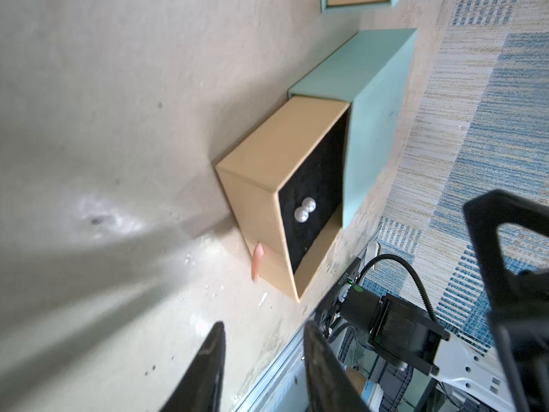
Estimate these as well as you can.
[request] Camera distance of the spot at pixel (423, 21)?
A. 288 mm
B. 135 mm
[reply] A. 288 mm
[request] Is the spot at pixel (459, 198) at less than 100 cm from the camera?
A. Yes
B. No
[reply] A. Yes
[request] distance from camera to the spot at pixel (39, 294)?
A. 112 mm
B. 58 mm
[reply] B. 58 mm
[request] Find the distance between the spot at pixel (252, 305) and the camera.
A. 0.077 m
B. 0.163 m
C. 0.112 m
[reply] B. 0.163 m
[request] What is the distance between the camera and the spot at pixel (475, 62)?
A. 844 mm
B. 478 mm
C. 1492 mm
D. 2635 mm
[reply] B. 478 mm
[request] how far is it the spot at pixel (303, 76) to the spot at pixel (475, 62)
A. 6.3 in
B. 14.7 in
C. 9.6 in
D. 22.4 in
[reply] D. 22.4 in
